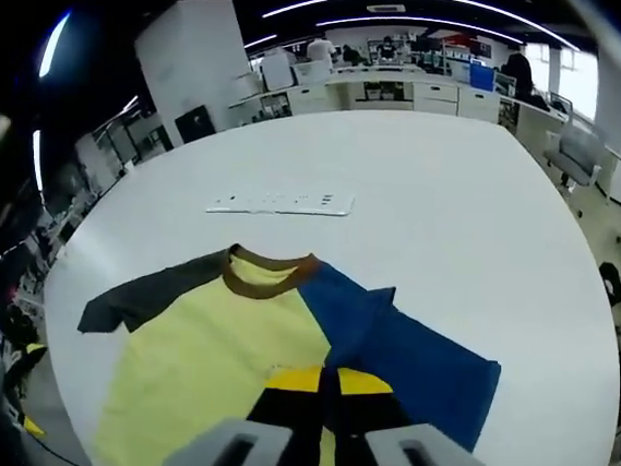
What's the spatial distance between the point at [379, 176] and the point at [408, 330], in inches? 11
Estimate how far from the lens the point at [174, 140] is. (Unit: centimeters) 252
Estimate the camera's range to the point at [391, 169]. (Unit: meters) 0.40
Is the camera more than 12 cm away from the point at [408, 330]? yes
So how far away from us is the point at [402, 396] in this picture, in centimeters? 13
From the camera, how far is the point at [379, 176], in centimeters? 39
